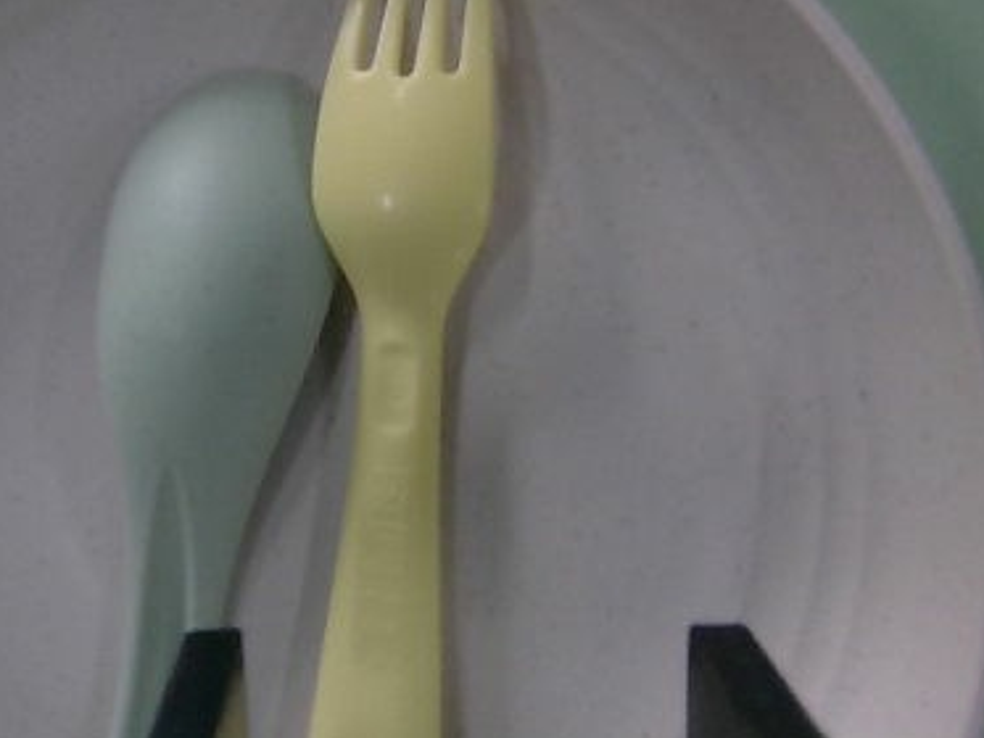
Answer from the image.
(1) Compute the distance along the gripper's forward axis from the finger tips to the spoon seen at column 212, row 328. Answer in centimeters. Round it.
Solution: 2 cm.
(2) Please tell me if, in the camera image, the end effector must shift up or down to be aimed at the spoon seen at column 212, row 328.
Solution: Up.
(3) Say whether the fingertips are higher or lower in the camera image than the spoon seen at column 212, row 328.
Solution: Lower.
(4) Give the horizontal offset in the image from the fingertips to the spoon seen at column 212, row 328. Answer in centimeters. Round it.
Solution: 3 cm to the left.
